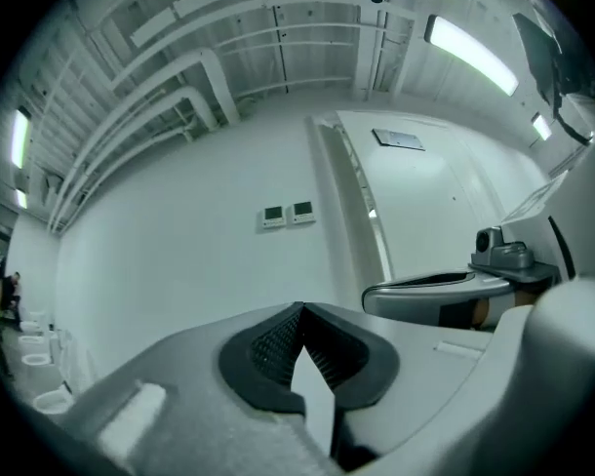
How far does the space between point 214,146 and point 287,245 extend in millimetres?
729

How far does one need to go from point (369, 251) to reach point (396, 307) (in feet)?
1.37

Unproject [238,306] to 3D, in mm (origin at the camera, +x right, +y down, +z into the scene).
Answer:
(-198, 232, 452)

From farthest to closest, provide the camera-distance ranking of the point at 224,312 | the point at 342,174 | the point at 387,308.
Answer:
the point at 342,174, the point at 224,312, the point at 387,308

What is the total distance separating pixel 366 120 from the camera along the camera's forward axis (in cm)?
56.4

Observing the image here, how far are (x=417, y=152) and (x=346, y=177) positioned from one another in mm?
400

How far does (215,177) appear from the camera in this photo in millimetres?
619

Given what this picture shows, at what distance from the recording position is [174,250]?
0.53 metres

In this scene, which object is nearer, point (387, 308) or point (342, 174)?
point (387, 308)

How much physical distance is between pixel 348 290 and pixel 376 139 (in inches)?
24.73

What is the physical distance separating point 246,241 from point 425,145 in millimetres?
974

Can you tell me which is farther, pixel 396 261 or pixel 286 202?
pixel 286 202

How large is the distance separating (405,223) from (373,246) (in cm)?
13.0

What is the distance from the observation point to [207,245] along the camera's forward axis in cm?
52.4

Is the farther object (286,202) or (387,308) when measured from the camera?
(286,202)

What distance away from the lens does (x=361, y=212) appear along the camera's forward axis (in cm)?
50.0

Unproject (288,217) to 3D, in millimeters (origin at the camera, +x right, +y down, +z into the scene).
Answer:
(-33, -75, 520)

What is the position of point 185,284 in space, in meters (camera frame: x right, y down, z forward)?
(-0.436, 0.185, 0.486)

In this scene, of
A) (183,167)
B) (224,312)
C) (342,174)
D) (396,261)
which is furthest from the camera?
(183,167)

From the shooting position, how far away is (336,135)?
0.62 meters

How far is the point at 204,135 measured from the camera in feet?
2.45

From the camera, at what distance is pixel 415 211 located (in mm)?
423

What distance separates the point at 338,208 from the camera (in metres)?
0.51
